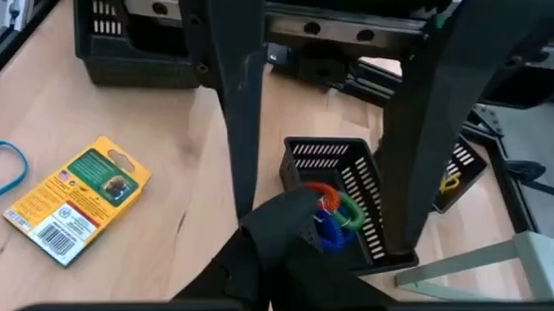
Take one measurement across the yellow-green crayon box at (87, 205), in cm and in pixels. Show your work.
Real size ~ 7.1 cm
Endpoints: (56, 171), (106, 225)
Apparent size = sqrt((106 - 56)**2 + (225 - 171)**2) = 74 px
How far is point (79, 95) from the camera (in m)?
0.366
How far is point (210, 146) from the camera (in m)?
0.385
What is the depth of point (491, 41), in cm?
9.3
